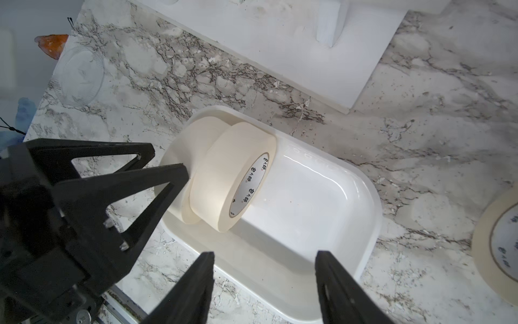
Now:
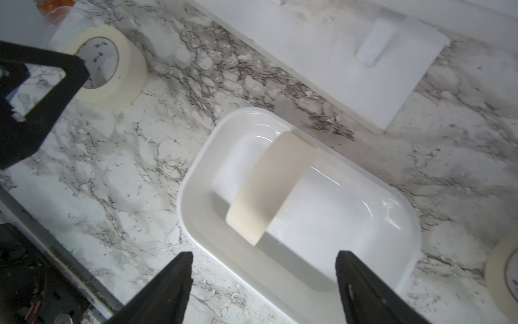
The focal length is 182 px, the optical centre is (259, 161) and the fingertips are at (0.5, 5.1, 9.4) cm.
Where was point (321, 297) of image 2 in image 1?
[299, 278]
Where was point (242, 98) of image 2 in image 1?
[215, 99]
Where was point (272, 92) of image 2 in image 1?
[242, 88]
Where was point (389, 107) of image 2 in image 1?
[354, 85]
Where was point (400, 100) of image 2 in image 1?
[365, 75]
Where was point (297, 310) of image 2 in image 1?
[277, 296]
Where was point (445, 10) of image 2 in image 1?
out of view
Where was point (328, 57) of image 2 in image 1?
[289, 46]
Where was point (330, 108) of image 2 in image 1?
[299, 95]
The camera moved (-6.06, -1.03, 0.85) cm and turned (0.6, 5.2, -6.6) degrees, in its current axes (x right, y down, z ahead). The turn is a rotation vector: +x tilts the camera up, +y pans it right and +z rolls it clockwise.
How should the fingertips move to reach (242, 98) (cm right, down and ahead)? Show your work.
Match in image 1: (215, 99)
Lens distortion: small
Without the rotation = (215, 99) rotated by (-0.6, -5.2, 6.6) degrees = (205, 94)
Disparity in x = 205 - 242 = -37 px
Pixels from centre = 205 - 259 = -54 px
Depth = (focal length * move right - pixels from centre * move ahead) / disparity = (182 * (-6.06) - (-54) * 0.85) / (-37) = (-1102.92 - (-45.9)) / (-37) = -1057.02 / (-37) = 28.6 cm
Right of the camera ≈ -2.7 cm
Down from the camera ≈ -9.2 cm
From the fingertips = (right, down, depth) - fingertips = (-2.7, -9.2, 28.6) - (0.5, 5.1, 9.4) = (-3.2, -14.3, 19.2) cm
If I closed now, would that point be between the fingertips? no
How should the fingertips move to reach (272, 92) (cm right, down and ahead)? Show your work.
Match in image 1: (242, 88)
Lens distortion: small
Without the rotation = (242, 88) rotated by (-0.6, -5.2, 6.6) degrees = (234, 87)
Disparity in x = 234 - 272 = -38 px
Pixels from centre = 234 - 259 = -25 px
Depth = (focal length * move right - pixels from centre * move ahead) / disparity = (182 * (-6.06) - (-25) * 0.85) / (-38) = (-1102.92 - (-21.25)) / (-38) = -1081.67 / (-38) = 28.5 cm
Right of the camera ≈ 2.1 cm
Down from the camera ≈ -10.0 cm
From the fingertips = (right, down, depth) - fingertips = (2.1, -10.0, 28.5) - (0.5, 5.1, 9.4) = (1.6, -15.1, 19.1) cm
If I closed now, would that point be between the fingertips? no
